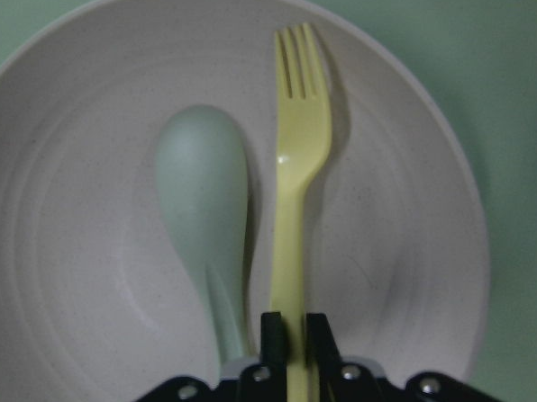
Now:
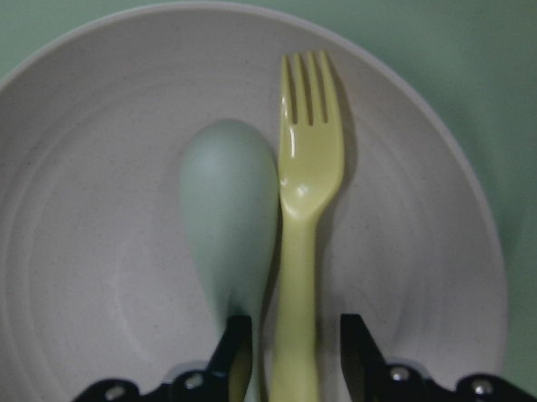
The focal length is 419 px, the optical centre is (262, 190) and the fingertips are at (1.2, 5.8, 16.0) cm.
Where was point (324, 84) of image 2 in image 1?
[312, 57]
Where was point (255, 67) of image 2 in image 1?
[250, 44]
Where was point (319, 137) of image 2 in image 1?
[309, 110]
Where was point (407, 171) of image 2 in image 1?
[397, 143]
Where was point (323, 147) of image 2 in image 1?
[313, 120]
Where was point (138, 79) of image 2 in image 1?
[138, 58]
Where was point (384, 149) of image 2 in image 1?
[374, 123]
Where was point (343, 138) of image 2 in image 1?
[331, 110]
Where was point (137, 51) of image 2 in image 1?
[136, 30]
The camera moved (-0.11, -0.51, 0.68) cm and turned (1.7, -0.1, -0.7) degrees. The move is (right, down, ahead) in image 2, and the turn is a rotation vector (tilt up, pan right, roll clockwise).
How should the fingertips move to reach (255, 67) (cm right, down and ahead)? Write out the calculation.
Same point in image 1: (250, 44)
Lens distortion: small
Without the rotation = (250, 44) rotated by (-1.7, 0.1, 0.7) degrees = (253, 58)
Disparity in y = 58 - 67 = -9 px, too small to triangulate
Estimated depth ≈ 14.8 cm
Right of the camera = (x - centre x) × depth / focal length = (255 - 262) × 14.8 / 419 = -0.2 cm
Down from the camera = (y - centre y) × depth / focal length = (67 - 190) × 14.8 / 419 = -4.3 cm
Offset = (right, down, depth) - fingertips = (-0.2, -4.3, 14.8) - (1.2, 5.8, 16.0) = (-1.4, -10.1, -1.2) cm
Between the fingers? no
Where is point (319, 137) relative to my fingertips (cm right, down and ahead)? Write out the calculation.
Same point in image 1: (309, 110)
Lens distortion: small, but the shift is too small to rely on once the turn is undone
Estimated depth ≈ 14.6 cm
Right of the camera = (x - centre x) × depth / focal length = (319 - 262) × 14.6 / 419 = 2.0 cm
Down from the camera = (y - centre y) × depth / focal length = (137 - 190) × 14.6 / 419 = -1.8 cm
Offset = (right, down, depth) - fingertips = (2.0, -1.8, 14.6) - (1.2, 5.8, 16.0) = (0.8, -7.6, -1.4) cm
Between the fingers? no
